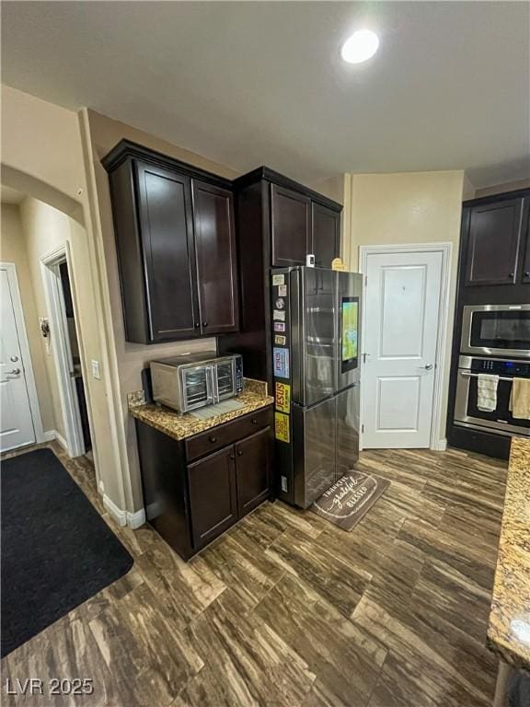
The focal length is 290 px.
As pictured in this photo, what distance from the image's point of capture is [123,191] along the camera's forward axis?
178cm

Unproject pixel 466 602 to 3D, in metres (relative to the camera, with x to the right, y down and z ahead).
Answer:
(1.12, 1.38, 1.62)

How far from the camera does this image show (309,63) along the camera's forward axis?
4.83 feet

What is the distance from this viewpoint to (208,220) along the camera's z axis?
82.4 inches

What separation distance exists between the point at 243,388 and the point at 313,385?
56cm

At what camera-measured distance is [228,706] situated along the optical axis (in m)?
1.21

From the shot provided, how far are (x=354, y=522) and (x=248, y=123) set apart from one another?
2923mm

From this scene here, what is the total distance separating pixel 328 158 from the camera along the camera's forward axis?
248 centimetres

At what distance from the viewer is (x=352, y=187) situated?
9.29 feet

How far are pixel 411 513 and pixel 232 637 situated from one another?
156cm

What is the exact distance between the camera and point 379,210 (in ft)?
9.32

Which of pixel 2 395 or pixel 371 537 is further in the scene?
pixel 2 395

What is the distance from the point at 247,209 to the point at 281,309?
80 cm

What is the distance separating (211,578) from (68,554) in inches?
41.1

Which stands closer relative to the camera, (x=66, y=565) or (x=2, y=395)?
(x=66, y=565)

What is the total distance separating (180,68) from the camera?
58.1 inches

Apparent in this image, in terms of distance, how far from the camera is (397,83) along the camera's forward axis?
1627 mm

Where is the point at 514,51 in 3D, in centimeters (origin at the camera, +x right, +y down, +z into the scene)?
(123, -149, 144)

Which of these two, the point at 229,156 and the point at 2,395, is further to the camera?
the point at 2,395

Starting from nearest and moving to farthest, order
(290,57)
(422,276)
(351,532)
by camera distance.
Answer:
(290,57)
(351,532)
(422,276)

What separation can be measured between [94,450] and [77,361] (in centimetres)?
124

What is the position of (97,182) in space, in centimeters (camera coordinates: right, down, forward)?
(-105, -107, 184)

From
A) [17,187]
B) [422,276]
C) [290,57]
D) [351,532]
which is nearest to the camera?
[290,57]
